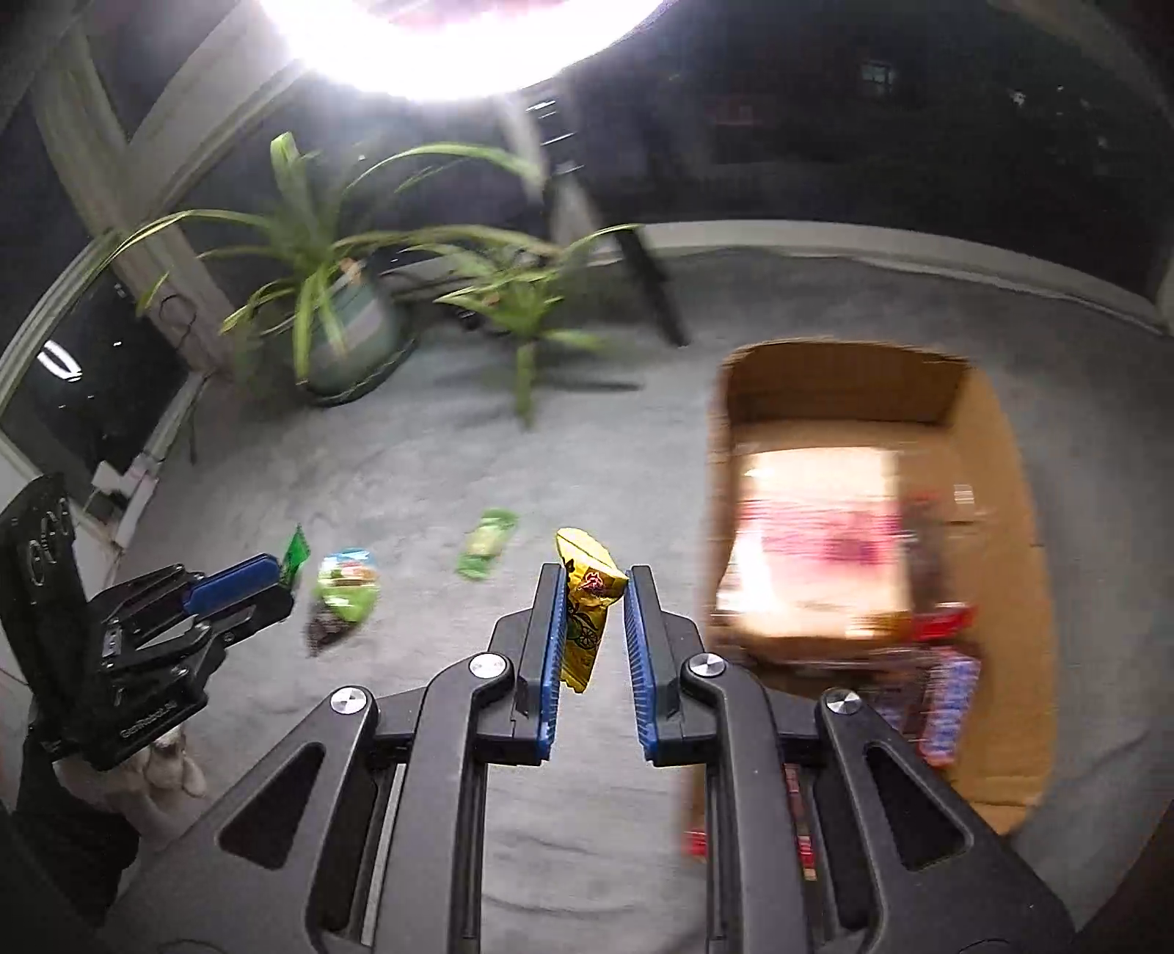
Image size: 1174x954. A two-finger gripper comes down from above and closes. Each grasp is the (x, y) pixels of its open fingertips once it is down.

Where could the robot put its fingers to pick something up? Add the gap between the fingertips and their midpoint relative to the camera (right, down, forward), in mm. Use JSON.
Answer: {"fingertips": [[347, 547], [354, 641]], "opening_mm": 76, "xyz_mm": [-171, 90, 280]}

